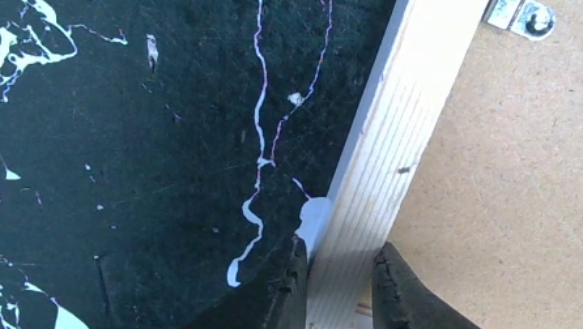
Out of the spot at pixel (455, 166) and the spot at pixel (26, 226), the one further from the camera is the spot at pixel (26, 226).
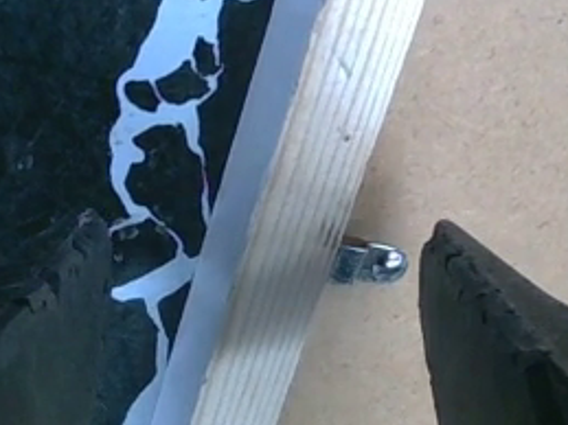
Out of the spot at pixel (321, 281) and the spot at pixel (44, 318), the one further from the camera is the spot at pixel (321, 281).
